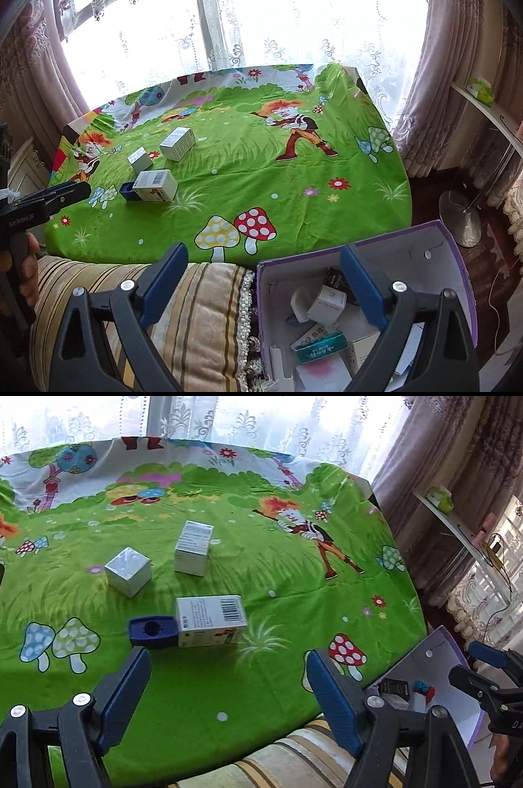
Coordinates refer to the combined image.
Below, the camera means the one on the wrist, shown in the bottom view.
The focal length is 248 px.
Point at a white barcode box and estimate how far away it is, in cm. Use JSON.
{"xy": [210, 621], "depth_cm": 23.9}
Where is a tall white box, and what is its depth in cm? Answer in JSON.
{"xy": [194, 553], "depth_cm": 30.2}
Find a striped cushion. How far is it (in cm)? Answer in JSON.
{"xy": [272, 783], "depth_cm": 13.8}
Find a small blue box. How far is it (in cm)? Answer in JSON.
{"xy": [152, 632], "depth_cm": 23.6}
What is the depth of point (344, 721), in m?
0.068
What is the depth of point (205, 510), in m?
0.447
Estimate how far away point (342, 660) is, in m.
0.286
